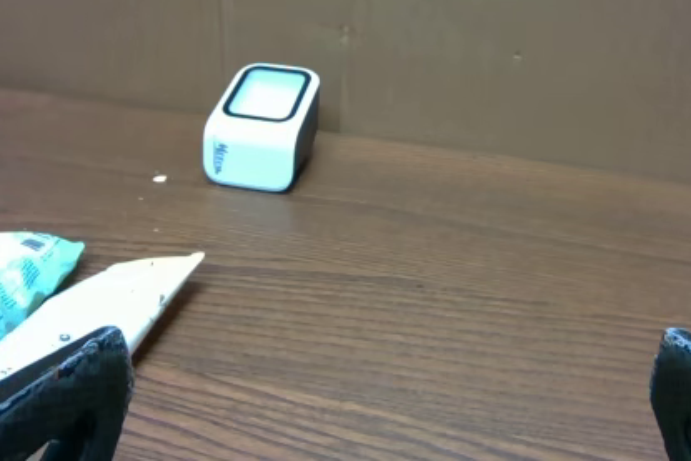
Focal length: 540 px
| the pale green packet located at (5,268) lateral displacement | left: 24 cm |
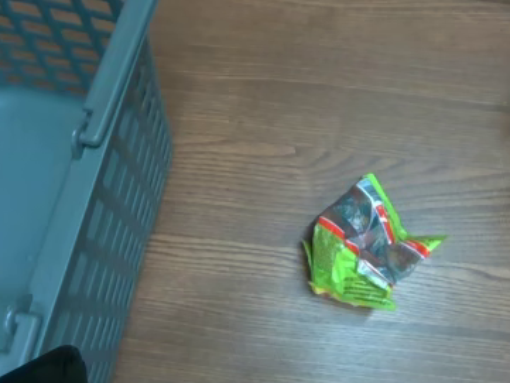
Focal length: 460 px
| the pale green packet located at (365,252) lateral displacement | right: 4 cm |
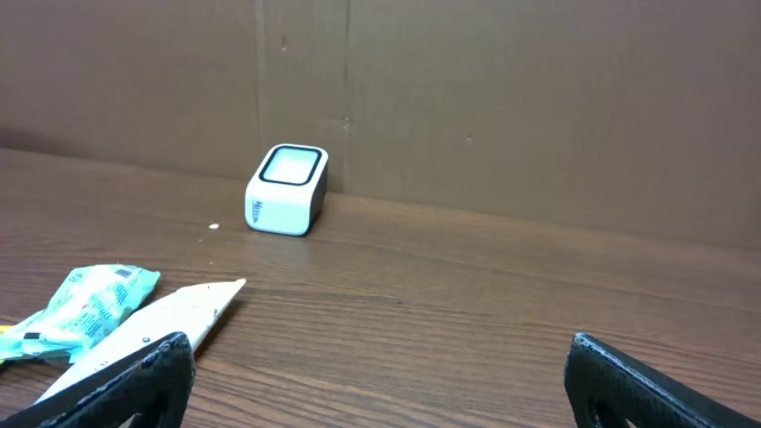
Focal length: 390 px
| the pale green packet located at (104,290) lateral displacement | left: 24 cm |
